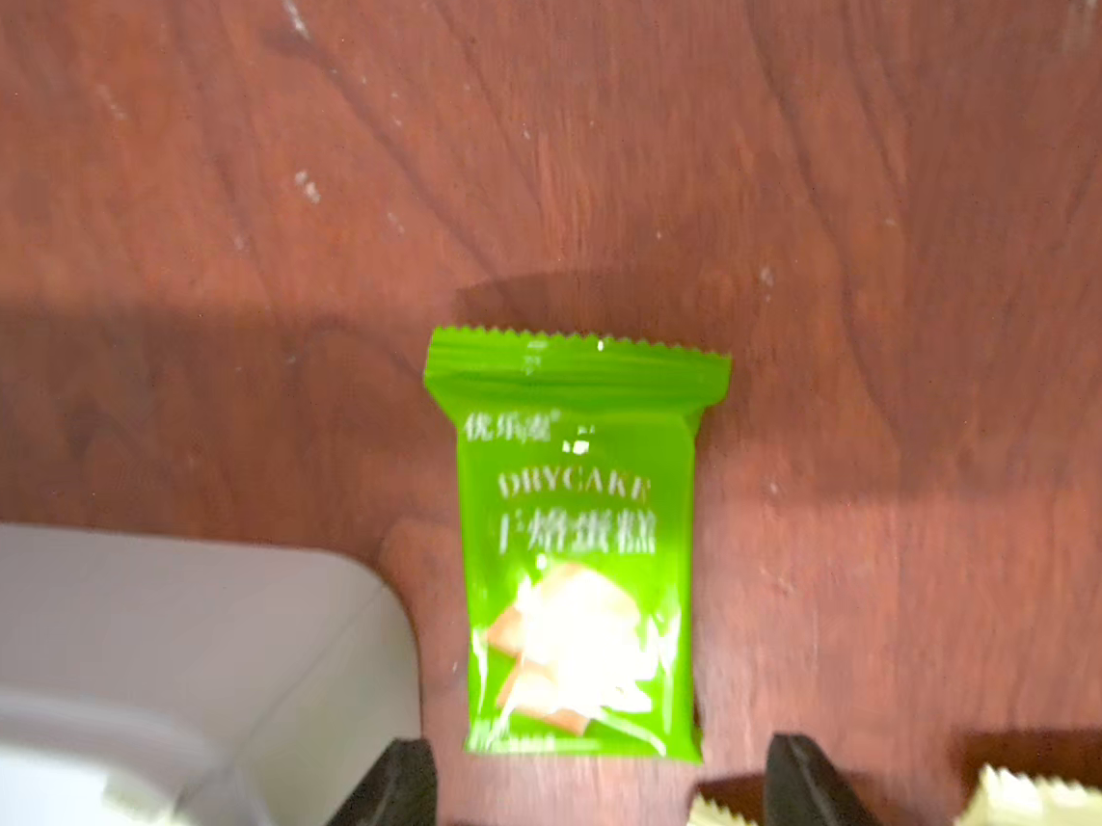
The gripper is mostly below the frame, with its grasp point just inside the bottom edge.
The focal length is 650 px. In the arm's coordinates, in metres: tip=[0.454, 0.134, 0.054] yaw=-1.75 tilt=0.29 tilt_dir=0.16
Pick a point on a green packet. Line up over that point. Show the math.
Green packet: at (577, 543)
Going straight down, the gripper lands at: (630, 672)
Gap right in the image ≈ -0.010 m
Gap up in the image ≈ 0.025 m
Image right, in the arm's axes = (cos(yaw), sin(yaw)) = (cos(-1.75), sin(-1.75)) = (-0.178, -0.984)
Image up, in the arm's axes = (-sin(yaw), cos(yaw)) = (0.984, -0.178)
Move = gap right × image right + gap up × image up = -0.010 × (-0.178, -0.984) + 0.025 × (0.984, -0.178) = (0.026, 0.005) m
New position = tip + move = (0.454, 0.134) + (0.026, 0.005) = (0.480, 0.139) m
Length of the move = √(0.026² + 0.005²) = 0.026 m
Lined up before the move (within 0.02 m)? 0.026 ≥ 0.02, so no
